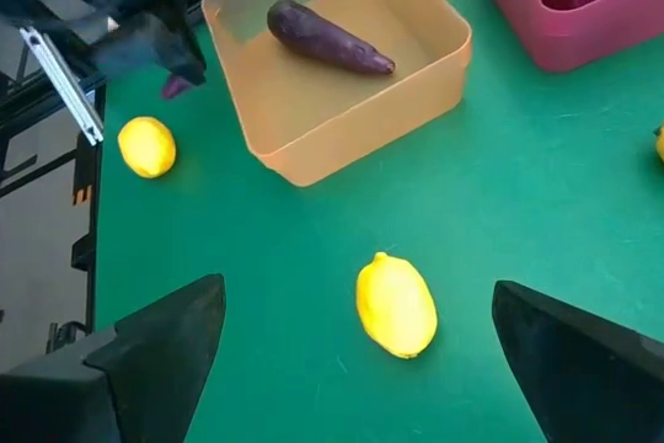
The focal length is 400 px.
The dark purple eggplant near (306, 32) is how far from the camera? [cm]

39.4 cm

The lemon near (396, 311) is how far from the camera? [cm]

24.6 cm

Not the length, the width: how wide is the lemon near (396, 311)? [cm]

6.2 cm

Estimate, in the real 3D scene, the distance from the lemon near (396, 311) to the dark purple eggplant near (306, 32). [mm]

292 mm

